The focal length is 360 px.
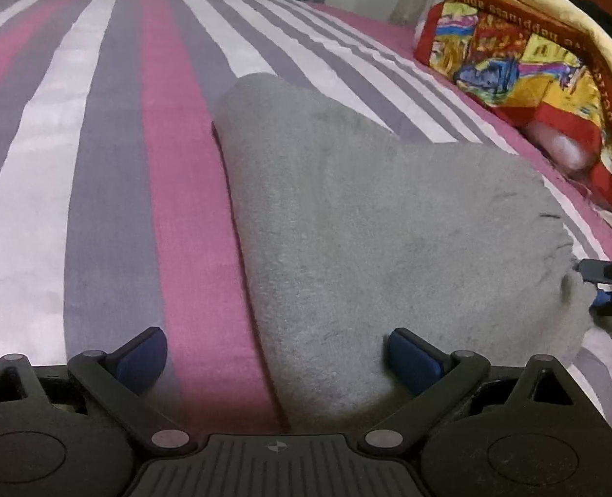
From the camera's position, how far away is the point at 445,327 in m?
0.15

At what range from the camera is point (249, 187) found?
0.18 metres

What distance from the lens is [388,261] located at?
16.4cm

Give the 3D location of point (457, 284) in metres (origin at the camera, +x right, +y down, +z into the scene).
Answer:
(0.075, 0.018, 0.169)

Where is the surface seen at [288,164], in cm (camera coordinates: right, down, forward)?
(-0.8, -4.2, 17.9)

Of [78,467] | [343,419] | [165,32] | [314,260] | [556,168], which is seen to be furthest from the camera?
[556,168]

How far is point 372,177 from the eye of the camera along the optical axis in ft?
0.65

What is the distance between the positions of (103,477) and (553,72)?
2.861 feet

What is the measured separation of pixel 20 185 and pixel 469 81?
0.85 metres

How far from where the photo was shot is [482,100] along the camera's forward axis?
27.47 inches

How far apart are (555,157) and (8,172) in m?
0.85

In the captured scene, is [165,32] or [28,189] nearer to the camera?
[28,189]

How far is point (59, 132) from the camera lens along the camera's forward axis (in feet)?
0.66

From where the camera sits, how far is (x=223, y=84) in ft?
1.08

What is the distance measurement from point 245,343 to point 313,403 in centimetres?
4.2

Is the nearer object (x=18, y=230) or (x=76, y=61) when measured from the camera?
(x=18, y=230)

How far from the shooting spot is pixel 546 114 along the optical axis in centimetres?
58.4

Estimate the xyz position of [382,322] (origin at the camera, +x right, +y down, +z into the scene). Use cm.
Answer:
(3.1, 3.0, 14.1)

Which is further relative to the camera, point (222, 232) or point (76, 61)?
point (76, 61)

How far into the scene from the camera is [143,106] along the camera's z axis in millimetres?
255

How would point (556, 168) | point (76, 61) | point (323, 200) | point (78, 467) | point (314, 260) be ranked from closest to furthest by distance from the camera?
point (78, 467) → point (314, 260) → point (323, 200) → point (76, 61) → point (556, 168)

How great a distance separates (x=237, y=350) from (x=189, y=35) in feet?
1.52

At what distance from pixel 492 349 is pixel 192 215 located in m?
0.17
